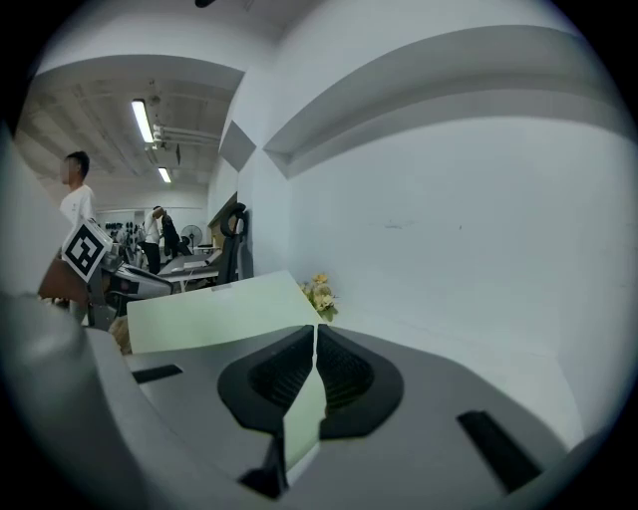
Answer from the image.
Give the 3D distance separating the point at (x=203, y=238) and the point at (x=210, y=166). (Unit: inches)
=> 100.0
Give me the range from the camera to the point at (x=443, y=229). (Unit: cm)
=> 30.9
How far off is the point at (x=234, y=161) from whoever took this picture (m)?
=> 0.839
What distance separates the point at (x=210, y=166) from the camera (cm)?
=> 336.2
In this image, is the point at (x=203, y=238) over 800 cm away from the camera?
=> nope
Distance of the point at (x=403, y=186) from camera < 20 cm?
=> nope
